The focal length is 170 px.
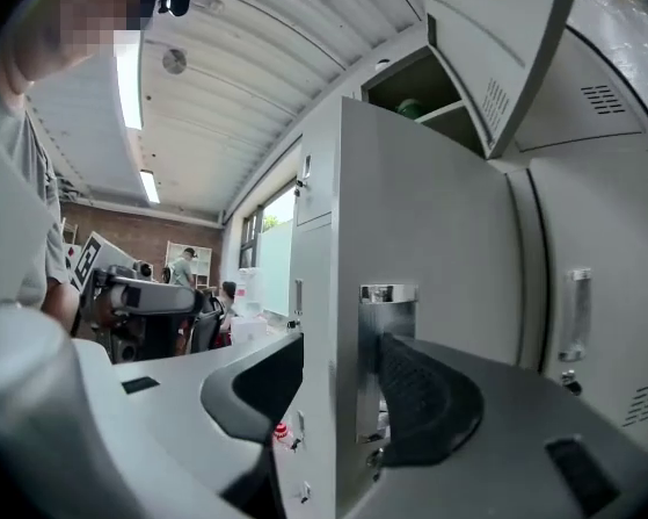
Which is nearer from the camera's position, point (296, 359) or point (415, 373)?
point (415, 373)

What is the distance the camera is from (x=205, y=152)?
2.019m

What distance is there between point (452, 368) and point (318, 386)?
0.498m

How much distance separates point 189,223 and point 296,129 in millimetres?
3815

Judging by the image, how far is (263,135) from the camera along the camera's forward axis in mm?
1812

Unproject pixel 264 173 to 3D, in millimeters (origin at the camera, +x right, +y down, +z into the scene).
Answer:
(-880, -1235, 2339)

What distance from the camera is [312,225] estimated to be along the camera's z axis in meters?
0.511

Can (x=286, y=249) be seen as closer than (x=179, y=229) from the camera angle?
Yes

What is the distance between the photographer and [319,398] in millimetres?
423

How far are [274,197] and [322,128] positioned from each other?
2494 mm

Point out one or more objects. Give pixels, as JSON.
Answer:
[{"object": "chrome handle plate", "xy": [373, 319]}, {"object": "door", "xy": [432, 253]}]

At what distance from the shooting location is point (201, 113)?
53.28 inches

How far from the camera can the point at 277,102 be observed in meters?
1.362

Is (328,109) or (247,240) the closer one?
(328,109)

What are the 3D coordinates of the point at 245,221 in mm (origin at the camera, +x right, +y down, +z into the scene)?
(-1823, -859, 3832)

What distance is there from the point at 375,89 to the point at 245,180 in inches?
117.95

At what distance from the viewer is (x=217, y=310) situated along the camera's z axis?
1.012 metres

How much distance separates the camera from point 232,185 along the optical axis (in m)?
2.965
